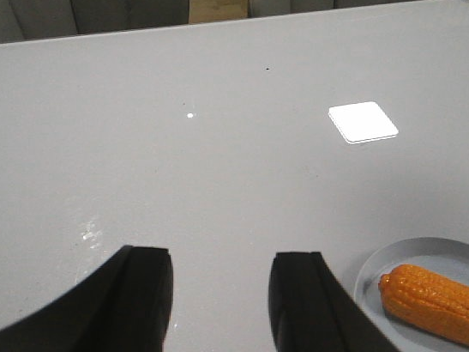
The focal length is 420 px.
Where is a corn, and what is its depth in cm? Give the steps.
Location: (437, 304)
Edge pixels: (434, 333), (455, 281)
Size in pixels = √((455 - 434)² + (333 - 281)²) = 56 px
Actual size ≈ 4.8 cm
Depth = focal length · actual size / size in pixels = 420 · 4.8 / 56 = 36.0 cm
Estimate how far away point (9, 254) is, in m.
0.44
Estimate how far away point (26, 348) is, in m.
0.07
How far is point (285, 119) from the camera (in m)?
0.60
